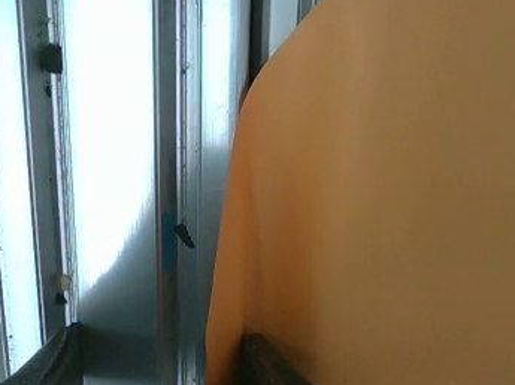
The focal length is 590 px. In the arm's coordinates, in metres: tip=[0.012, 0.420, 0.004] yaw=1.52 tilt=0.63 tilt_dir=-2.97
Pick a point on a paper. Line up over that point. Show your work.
Paper: at (433, 233)
Spot straight below the gripper: (166, 344)
Gap right in the image ≈ 0.059 m
Gap up in the image ≈ 0.032 m
Image right, in the arm's axes = (cos(yaw), sin(yaw)) = (cos(1.52), sin(1.52)) = (0.051, 0.999)
Image up, in the arm's axes = (-sin(yaw), cos(yaw)) = (-0.999, 0.051)
Move = gap right × image right + gap up × image up = 0.059 × (0.051, 0.999) + 0.032 × (-0.999, 0.051) = (-0.029, 0.061) m
Goal = tip + move = (0.012, 0.420) + (-0.029, 0.061) = (-0.017, 0.481) m
Distance to move = √((-0.029)² + 0.061²) = 0.068 m
Lined up before the move (within 0.02 m)? 0.068 ≥ 0.02, so no
